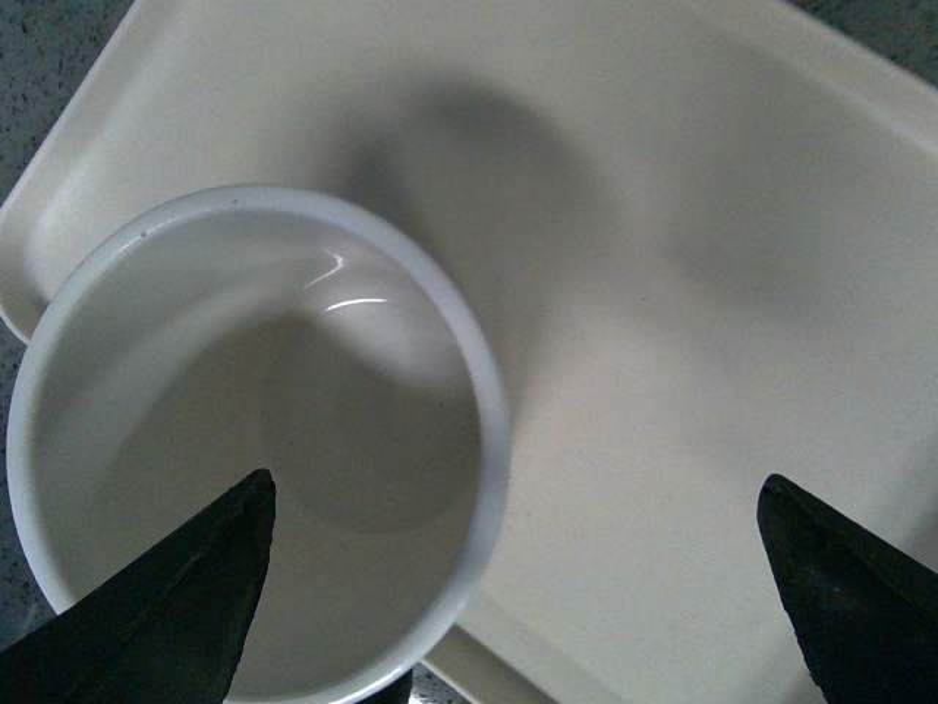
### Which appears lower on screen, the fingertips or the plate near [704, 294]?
the fingertips

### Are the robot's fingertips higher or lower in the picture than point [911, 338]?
lower

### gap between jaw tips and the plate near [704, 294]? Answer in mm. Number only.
100

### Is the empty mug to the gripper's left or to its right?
left

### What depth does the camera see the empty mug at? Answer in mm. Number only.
172

